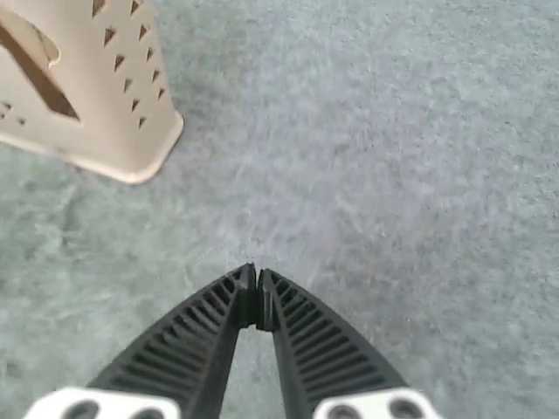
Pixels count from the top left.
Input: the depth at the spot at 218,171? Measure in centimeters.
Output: 29.0
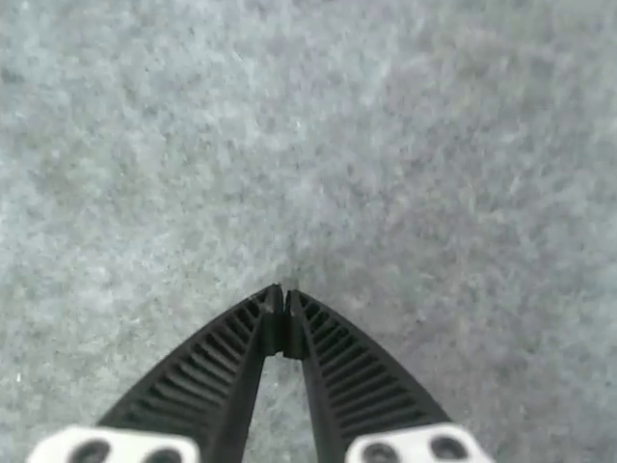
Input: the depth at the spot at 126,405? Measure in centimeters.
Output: 8.3
